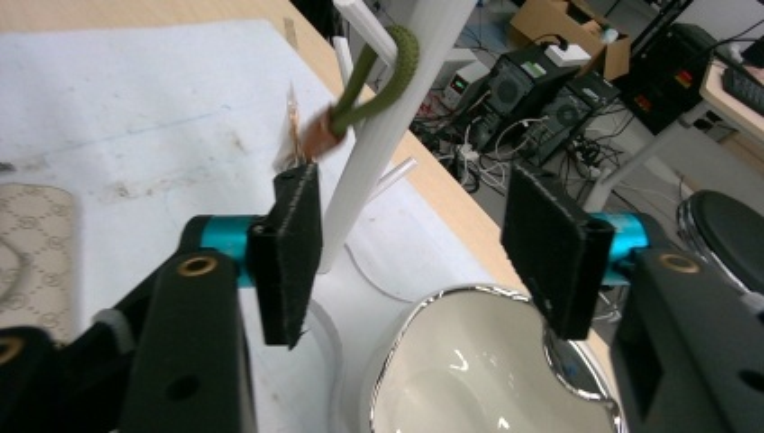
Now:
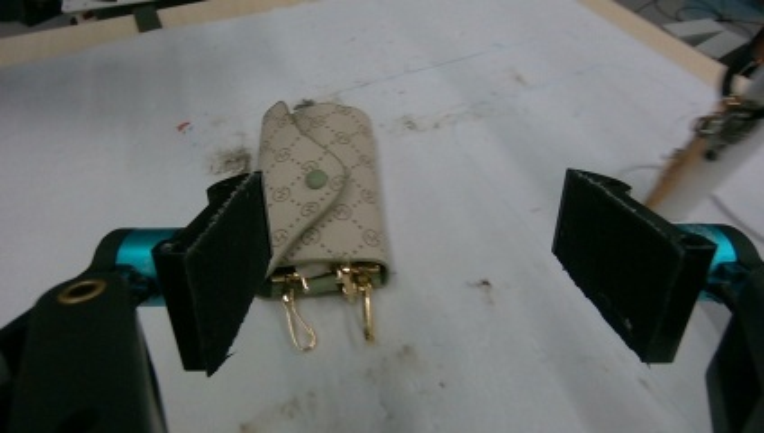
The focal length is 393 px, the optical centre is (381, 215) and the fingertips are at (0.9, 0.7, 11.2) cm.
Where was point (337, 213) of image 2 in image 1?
[11, 303]
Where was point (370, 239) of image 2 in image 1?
[47, 321]
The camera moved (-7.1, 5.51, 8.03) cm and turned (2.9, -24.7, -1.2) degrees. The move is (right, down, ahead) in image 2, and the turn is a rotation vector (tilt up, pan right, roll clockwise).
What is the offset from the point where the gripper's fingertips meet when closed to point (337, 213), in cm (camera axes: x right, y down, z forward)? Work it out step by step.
In image 1: (11, 303)
Lens distortion: small
Corrected for the turn = (11, 303) rotated by (-2.9, 24.7, 1.2) degrees = (246, 297)
Disparity in x = 246 - 337 = -91 px
Pixels from centre = 246 - 381 = -135 px
Depth = (focal length × move right - pixels from centre × move ahead) / disparity = (393 × (-7.1) - (-135) × 8.03) / (-91) = (-2790.3 - (-1084.05)) / (-91) = -1706.25 / (-91) = 18.8 cm
Right of the camera = (x - centre x) × depth / focal length = (337 - 381) × 18.8 / 393 = -2.1 cm
Down from the camera = (y - centre y) × depth / focal length = (213 - 215) × 18.8 / 393 = -0.1 cm
From the fingertips = (right, down, depth) - fingertips = (-2.1, -0.1, 18.8) - (0.9, 0.7, 11.2) = (-3.0, -0.8, 7.6) cm
Would the fingertips close on that exact spot? no
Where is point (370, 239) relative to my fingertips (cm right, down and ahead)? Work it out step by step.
In image 1: (47, 321)
Lens distortion: small
Corrected for the turn = (47, 321) rotated by (-2.9, 24.7, 1.2) degrees = (267, 314)
Disparity in x = 267 - 370 = -103 px
Pixels from centre = 267 - 381 = -114 px
Depth = (focal length × move right - pixels from centre × move ahead) / disparity = (393 × (-7.1) - (-114) × 8.03) / (-103) = (-2790.3 - (-915.42)) / (-103) = -1874.88 / (-103) = 18.2 cm
Right of the camera = (x - centre x) × depth / focal length = (370 - 381) × 18.2 / 393 = -0.5 cm
Down from the camera = (y - centre y) × depth / focal length = (239 - 215) × 18.2 / 393 = 1.1 cm
From the fingertips = (right, down, depth) - fingertips = (-0.5, 1.1, 18.2) - (0.9, 0.7, 11.2) = (-1.4, 0.4, 7.0) cm
Would the fingertips close on that exact spot? no
